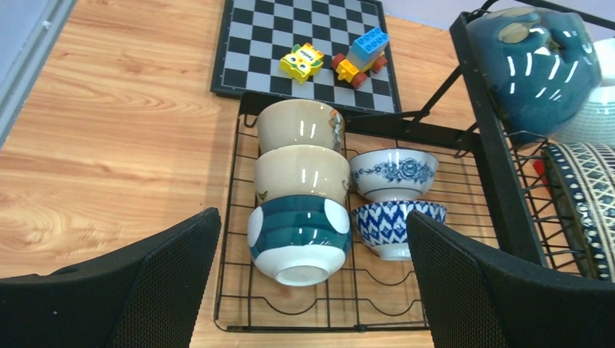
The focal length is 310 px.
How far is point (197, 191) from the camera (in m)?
0.408
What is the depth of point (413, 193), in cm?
38.4
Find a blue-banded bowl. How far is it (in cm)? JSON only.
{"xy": [299, 235], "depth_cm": 29.4}
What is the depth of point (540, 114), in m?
0.230
